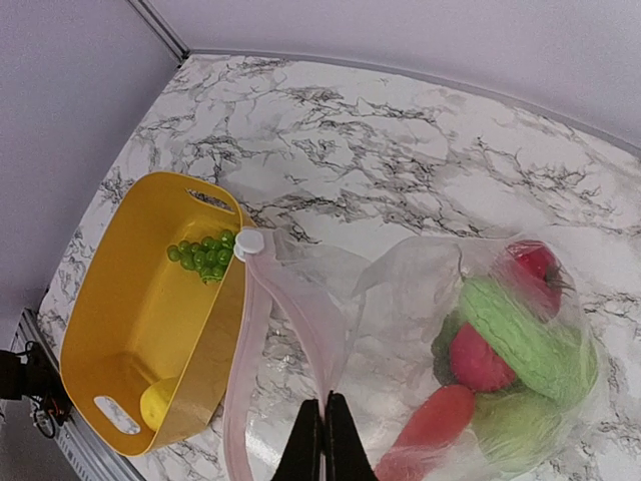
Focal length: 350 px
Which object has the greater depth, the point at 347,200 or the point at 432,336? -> the point at 347,200
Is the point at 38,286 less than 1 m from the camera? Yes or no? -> yes
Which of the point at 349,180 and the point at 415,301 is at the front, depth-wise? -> the point at 415,301
